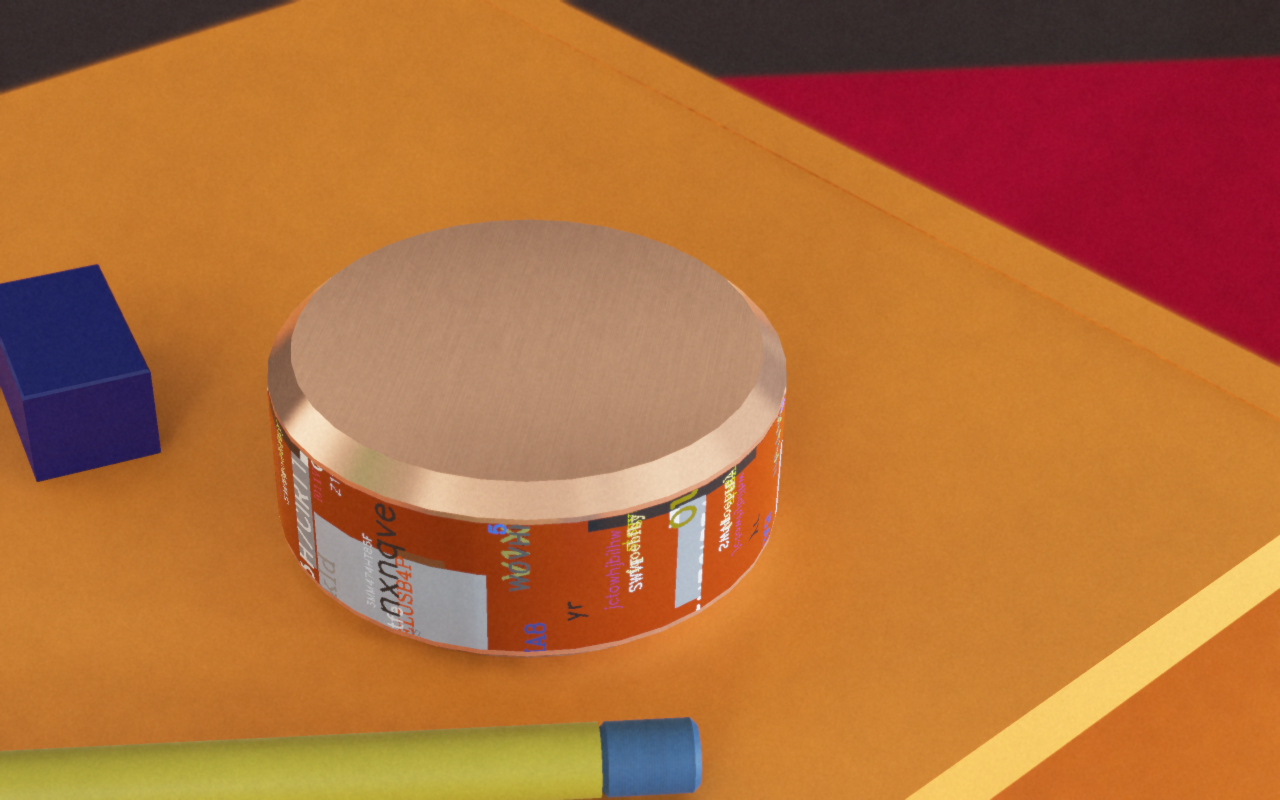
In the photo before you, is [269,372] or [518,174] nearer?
[269,372]

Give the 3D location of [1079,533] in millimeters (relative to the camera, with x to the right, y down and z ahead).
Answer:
(76, 23, 360)

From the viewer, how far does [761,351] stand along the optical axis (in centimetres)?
34.0

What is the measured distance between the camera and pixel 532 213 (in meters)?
0.444

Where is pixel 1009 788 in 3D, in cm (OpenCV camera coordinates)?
(8.7, 9.1, 49.0)

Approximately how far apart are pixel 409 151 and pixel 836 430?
13.5cm

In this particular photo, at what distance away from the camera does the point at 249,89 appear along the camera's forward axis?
1.600ft

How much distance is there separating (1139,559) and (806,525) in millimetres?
57

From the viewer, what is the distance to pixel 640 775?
0.984 ft

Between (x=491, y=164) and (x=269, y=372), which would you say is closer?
(x=269, y=372)

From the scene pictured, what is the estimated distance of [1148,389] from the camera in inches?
15.60

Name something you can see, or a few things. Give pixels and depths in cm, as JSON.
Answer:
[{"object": "block", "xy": [74, 374], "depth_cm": 35.9}]

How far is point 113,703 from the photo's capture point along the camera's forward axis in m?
0.319

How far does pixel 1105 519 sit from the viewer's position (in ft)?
1.192

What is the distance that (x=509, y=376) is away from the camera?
33.2cm

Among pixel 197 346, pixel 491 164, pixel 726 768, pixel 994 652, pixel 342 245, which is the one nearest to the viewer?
pixel 726 768

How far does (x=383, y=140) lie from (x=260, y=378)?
9.6 centimetres

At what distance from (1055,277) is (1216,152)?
2.462m
